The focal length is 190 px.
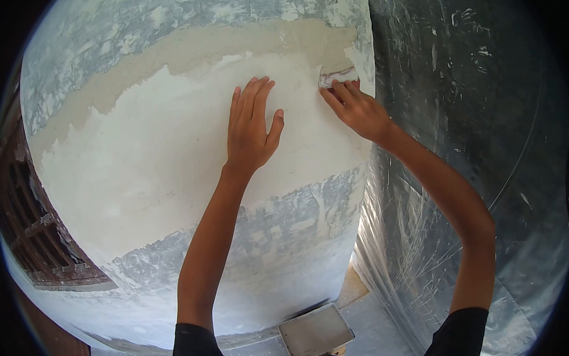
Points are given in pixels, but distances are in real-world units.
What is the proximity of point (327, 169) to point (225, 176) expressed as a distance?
9.70 inches

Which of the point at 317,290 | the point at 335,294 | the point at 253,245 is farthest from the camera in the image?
the point at 335,294

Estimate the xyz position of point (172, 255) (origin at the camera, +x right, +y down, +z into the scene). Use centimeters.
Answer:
(-29.2, 19.9, 40.6)

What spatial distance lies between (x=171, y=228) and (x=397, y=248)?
0.810 metres

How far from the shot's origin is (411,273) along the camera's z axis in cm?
58.0

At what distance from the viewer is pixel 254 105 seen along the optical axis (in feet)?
0.917

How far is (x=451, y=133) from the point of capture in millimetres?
255

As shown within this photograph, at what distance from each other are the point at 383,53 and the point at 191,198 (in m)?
0.541

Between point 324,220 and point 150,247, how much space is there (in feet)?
1.598

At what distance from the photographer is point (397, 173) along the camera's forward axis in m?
0.499

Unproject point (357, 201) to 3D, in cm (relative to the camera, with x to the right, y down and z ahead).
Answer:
(22.3, 7.2, 55.2)

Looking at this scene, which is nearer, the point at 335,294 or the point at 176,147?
the point at 176,147

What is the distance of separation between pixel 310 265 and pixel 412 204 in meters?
0.408

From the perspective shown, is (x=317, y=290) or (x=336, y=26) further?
(x=317, y=290)

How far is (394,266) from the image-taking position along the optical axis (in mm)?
726

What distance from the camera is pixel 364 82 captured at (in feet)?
1.193

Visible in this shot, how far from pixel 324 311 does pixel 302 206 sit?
814mm

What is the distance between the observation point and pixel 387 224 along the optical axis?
67.0 cm

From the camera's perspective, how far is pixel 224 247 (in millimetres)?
306

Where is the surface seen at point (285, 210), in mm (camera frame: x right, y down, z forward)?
(2, 80, 464)

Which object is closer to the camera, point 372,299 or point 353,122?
point 353,122

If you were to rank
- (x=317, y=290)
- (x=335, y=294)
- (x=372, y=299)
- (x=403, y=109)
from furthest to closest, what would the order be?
1. (x=372, y=299)
2. (x=335, y=294)
3. (x=317, y=290)
4. (x=403, y=109)

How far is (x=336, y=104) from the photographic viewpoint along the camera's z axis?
0.307 metres
